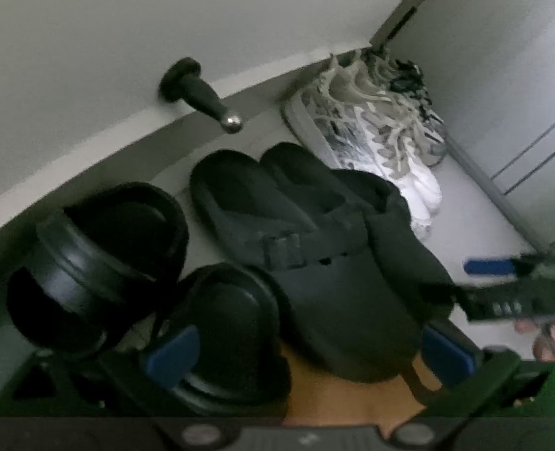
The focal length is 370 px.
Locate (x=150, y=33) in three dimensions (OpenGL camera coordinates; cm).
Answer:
(-9.0, 13.3, -21.7)

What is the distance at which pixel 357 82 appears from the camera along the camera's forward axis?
1.886 ft

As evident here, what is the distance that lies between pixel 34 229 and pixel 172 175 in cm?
18.3

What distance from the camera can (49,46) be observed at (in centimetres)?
14.9

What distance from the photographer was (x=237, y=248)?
307 mm

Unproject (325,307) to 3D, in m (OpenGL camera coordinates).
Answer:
(0.040, -0.069, -0.302)

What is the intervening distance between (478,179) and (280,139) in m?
0.585

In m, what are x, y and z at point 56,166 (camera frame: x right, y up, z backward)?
(-0.159, 0.043, -0.225)

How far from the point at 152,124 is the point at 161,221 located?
85 mm

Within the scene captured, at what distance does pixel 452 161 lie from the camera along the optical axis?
0.812 m

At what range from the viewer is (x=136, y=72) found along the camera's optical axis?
0.240 meters

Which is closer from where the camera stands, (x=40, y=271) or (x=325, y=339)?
(x=40, y=271)

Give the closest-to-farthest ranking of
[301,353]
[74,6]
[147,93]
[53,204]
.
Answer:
[74,6] → [53,204] → [147,93] → [301,353]

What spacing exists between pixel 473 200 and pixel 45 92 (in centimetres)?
82.6

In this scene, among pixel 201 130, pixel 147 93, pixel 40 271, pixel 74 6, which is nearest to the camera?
pixel 74 6

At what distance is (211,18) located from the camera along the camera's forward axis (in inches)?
10.31

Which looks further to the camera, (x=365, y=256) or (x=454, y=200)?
(x=454, y=200)

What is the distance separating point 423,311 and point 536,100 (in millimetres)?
680

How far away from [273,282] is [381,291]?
0.105 meters

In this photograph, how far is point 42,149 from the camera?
0.671 ft

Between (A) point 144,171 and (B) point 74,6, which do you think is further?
(A) point 144,171

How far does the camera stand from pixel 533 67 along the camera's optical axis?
0.630 m

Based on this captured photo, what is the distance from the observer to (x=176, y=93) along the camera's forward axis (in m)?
0.291
